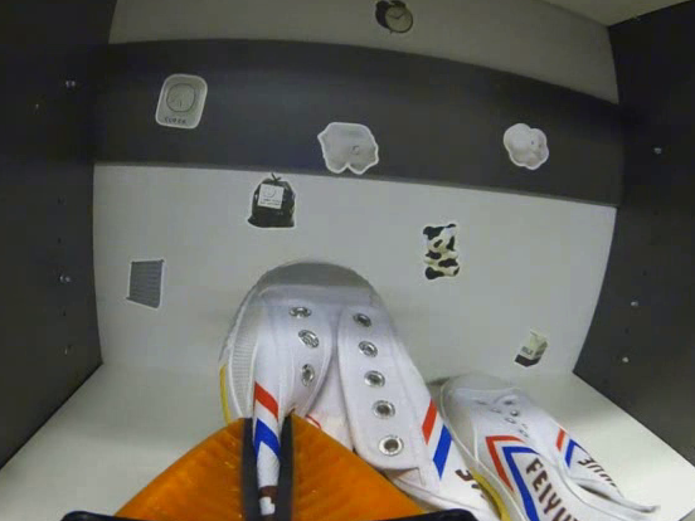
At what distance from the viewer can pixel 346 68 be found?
301mm

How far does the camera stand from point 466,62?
0.312m

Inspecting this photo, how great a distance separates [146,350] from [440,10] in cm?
45.4

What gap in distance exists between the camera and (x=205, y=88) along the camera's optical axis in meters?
0.283

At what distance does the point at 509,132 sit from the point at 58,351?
1.423 feet

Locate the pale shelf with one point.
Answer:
(54,468)

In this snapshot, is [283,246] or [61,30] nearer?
[61,30]

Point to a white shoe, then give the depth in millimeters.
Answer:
[319,355], 165 millimeters

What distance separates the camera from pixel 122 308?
0.323 m

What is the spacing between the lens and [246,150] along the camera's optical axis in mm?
308

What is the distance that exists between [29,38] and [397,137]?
28.7 centimetres

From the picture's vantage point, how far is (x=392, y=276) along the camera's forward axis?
35.5 centimetres

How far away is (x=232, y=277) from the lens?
1.108ft

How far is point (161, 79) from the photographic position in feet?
0.908

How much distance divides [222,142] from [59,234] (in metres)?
0.154

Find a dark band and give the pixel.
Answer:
[218, 97]

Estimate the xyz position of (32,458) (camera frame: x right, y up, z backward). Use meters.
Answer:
(-0.184, -0.147, -0.162)

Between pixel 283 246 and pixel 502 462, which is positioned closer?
pixel 502 462

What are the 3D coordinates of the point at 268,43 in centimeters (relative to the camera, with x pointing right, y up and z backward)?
(-5.7, 20.4, -28.4)

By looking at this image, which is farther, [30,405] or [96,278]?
[96,278]
